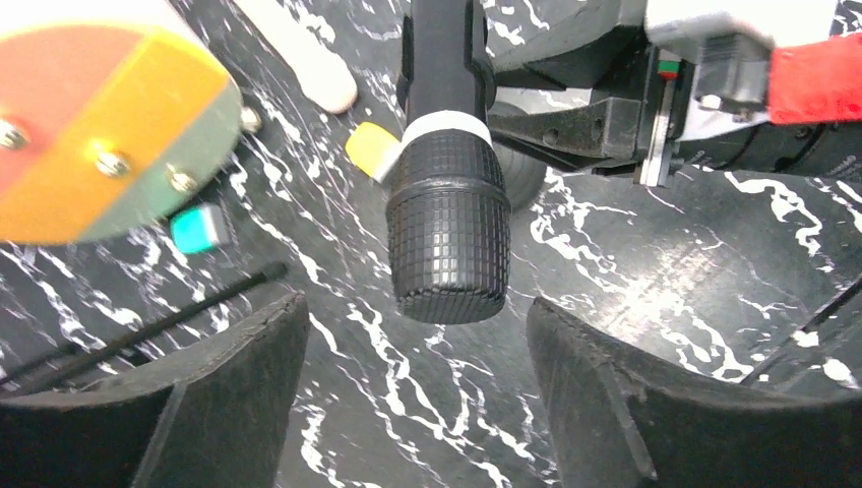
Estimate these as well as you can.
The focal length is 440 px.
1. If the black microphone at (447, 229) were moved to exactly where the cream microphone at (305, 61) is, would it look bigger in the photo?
no
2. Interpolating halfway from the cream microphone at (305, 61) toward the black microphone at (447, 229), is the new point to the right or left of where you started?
right
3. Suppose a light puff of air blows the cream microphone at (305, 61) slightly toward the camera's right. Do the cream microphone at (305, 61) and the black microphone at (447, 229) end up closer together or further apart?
closer together
